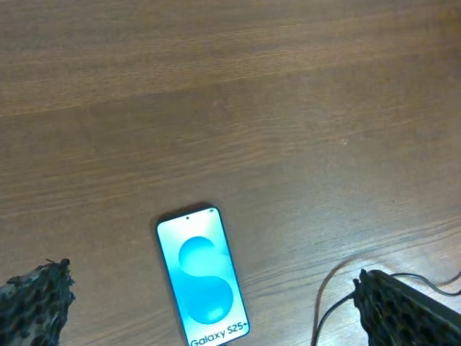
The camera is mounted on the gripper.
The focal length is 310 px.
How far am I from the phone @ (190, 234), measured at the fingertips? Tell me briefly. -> Distance from the claw tips to the phone @ (190, 234) is estimated at 10.2 inches.
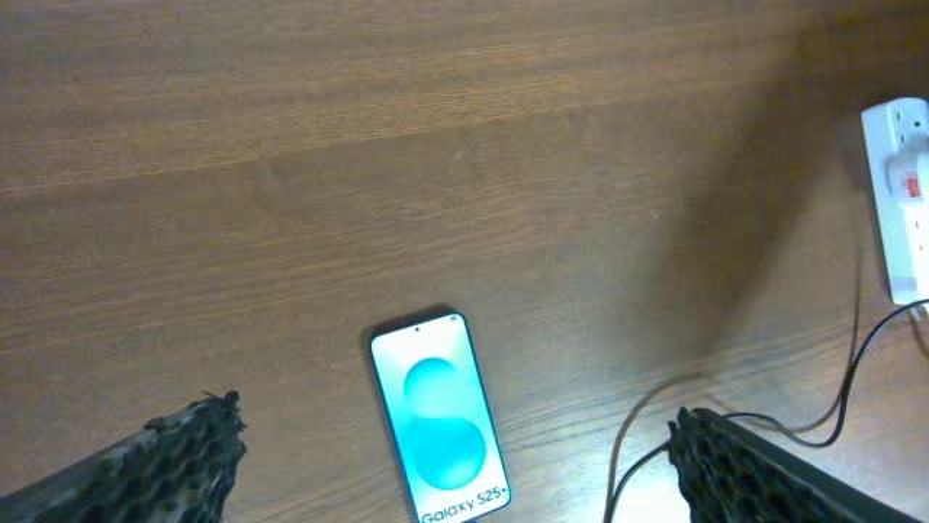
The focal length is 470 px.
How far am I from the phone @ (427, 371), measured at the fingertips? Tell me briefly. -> Distance from the claw tips to the phone @ (427, 371) is estimated at 10.3 inches.
